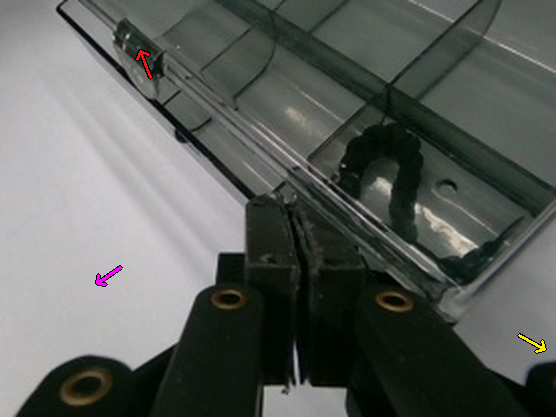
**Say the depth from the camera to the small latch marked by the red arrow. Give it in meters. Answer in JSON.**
{"value_m": 0.130}

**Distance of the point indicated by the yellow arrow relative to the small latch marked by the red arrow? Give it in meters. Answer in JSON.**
{"value_m": 0.148}

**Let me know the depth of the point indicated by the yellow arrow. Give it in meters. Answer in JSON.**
{"value_m": 0.133}

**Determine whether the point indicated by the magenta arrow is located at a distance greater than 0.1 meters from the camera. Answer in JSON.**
{"value": true}

